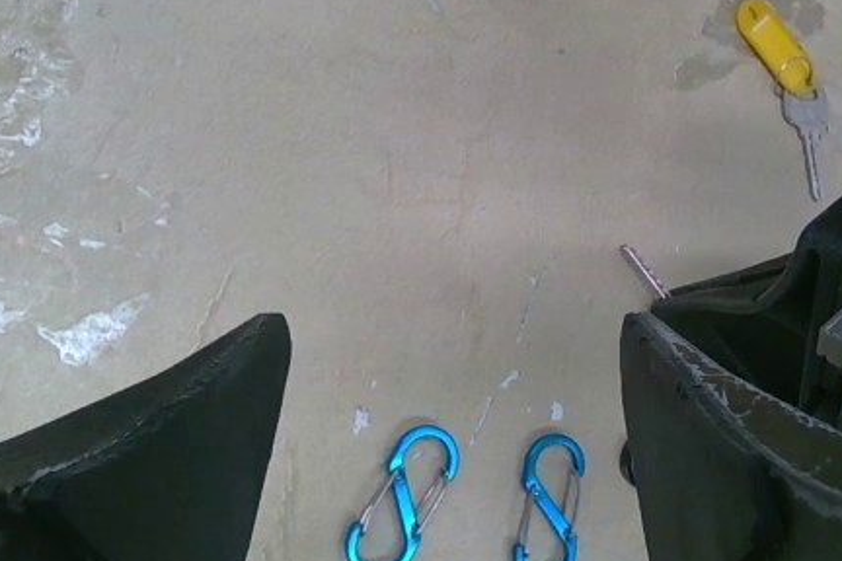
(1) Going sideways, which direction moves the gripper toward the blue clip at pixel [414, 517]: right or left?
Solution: left
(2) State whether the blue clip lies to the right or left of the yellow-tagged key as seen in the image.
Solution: left
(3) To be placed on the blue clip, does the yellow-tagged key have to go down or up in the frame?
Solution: down
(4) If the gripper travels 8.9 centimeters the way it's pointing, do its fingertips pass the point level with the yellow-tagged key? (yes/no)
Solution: no
